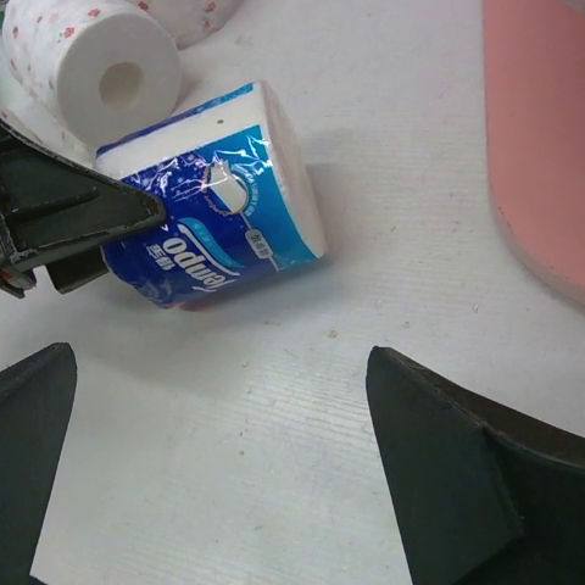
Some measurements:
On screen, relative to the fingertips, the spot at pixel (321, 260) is higher.
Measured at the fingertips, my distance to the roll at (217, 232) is 5.4 inches.
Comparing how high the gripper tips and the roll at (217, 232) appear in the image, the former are lower.
